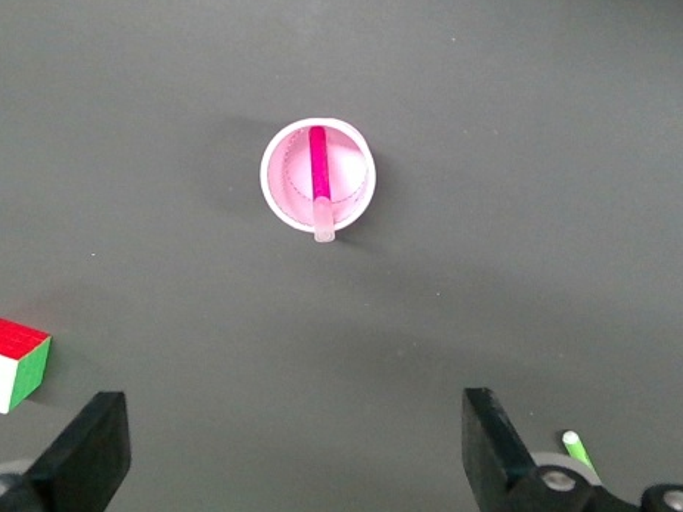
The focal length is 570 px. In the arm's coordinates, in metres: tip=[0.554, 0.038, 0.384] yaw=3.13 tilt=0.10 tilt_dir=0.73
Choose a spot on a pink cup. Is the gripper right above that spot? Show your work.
Pink cup: pixel (285, 167)
Spot straight below the gripper: (353, 212)
Offset right in the picture ~ -0.062 m
Offset up in the picture ~ 0.045 m
Picture right, in the arm's axes = (cos(yaw), sin(yaw)) = (cos(3.13), sin(3.13)) = (-1.000, 0.012)
Picture up, in the arm's axes = (-sin(yaw), cos(yaw)) = (-0.012, -1.000)
Move = offset right * picture right + offset up * picture up = -0.062 * (-1.000, 0.012) + 0.045 * (-0.012, -1.000) = (0.061, -0.046) m
Target = tip + move = (0.554, 0.038) + (0.061, -0.046) = (0.615, -0.008) m
Distance to move = sqrt(0.061**2 + (-0.046)**2) = 0.076 m
Lined up (within 0.02 m)? 0.076 >= 0.02, so no
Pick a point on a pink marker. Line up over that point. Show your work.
Pink marker: pixel (323, 223)
Spot straight below the gripper: (353, 212)
Offset right in the picture ~ -0.020 m
Offset up in the picture ~ 0.007 m
Picture right, in the arm's axes = (cos(yaw), sin(yaw)) = (cos(3.13), sin(3.13)) = (-1.000, 0.012)
Picture up, in the arm's axes = (-sin(yaw), cos(yaw)) = (-0.012, -1.000)
Move = offset right * picture right + offset up * picture up = -0.020 * (-1.000, 0.012) + 0.007 * (-0.012, -1.000) = (0.020, -0.007) m
Target = tip + move = (0.554, 0.038) + (0.020, -0.007) = (0.574, 0.031) m
Distance to move = sqrt(0.020**2 + (-0.007)**2) = 0.021 m
Lined up to begin with (within 0.02 m)? 0.021 >= 0.02, so no
